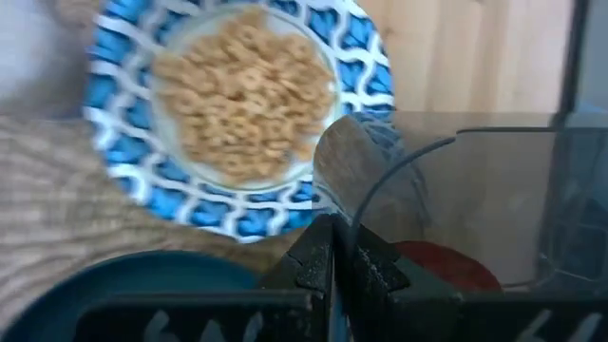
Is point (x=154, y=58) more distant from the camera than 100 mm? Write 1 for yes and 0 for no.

1

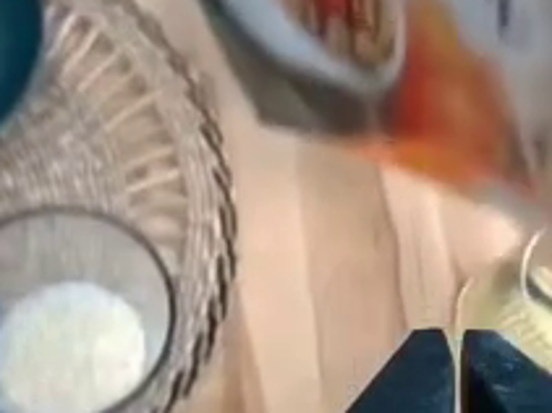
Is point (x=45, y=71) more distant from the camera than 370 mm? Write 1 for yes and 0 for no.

1

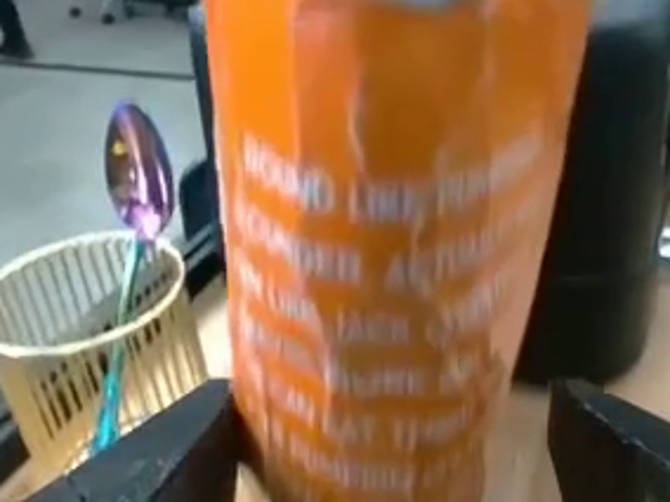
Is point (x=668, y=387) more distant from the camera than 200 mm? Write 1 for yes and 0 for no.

1

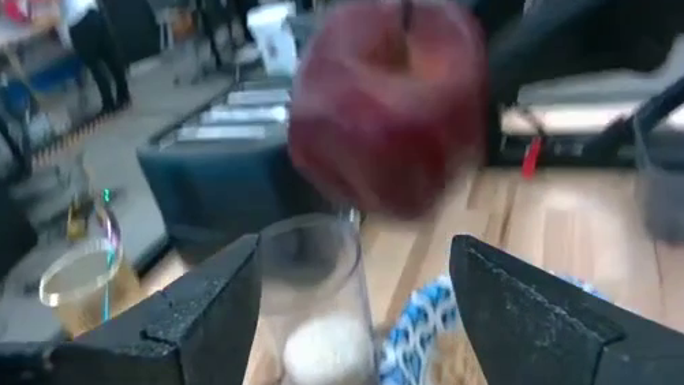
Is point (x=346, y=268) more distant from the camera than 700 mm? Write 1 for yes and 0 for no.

0

